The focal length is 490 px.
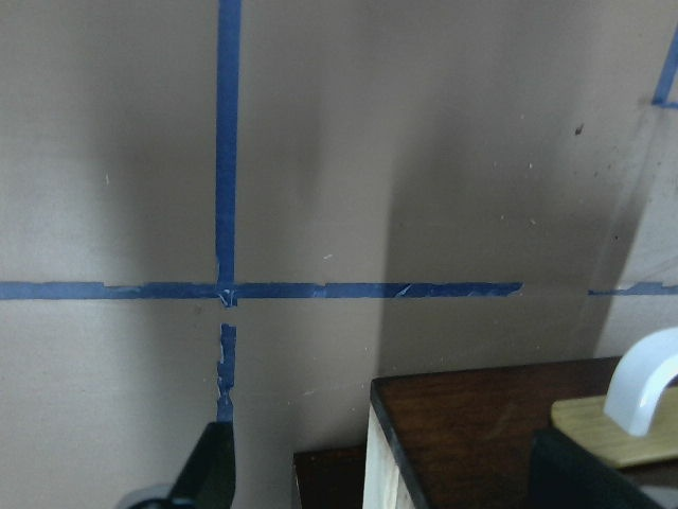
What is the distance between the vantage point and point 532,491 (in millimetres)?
151

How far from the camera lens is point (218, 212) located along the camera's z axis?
0.841ft

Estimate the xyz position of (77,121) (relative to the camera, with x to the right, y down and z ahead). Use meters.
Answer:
(-0.123, -0.061, 0.226)

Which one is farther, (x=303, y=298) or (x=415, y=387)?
(x=415, y=387)

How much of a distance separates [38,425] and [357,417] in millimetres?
193

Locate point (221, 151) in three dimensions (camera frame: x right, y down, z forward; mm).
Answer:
(-61, -51, 244)

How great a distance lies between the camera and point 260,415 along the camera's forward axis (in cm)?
31.4

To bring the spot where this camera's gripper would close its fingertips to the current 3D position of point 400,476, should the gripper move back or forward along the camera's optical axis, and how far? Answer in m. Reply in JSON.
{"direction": "forward", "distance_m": 0.087}

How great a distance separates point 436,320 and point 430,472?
0.100m

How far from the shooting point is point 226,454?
0.450 feet

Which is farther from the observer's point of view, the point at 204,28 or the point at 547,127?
the point at 547,127

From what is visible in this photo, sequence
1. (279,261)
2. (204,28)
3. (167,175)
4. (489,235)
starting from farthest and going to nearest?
(489,235) → (279,261) → (167,175) → (204,28)

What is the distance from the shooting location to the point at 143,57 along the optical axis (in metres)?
0.221

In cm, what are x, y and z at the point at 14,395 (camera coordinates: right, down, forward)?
(-18.4, 7.9, 27.2)

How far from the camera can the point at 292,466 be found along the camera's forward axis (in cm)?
33.6

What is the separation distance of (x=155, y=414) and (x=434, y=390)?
17.2cm

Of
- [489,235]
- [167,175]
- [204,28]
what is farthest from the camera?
[489,235]

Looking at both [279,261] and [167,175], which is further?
[279,261]

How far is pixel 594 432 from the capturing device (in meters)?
0.229

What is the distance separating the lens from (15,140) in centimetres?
22.3

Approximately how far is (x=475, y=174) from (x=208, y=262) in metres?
0.157

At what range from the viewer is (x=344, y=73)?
24.2 centimetres

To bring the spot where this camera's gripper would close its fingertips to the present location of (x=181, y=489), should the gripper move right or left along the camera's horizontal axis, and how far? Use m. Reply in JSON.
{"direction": "left", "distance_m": 0.049}

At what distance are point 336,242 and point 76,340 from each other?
0.152 m

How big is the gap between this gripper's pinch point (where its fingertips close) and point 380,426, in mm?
133

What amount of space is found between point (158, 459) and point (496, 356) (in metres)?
0.232

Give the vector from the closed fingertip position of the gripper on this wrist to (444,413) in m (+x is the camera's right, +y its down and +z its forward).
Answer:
(0.046, 0.034, 0.123)
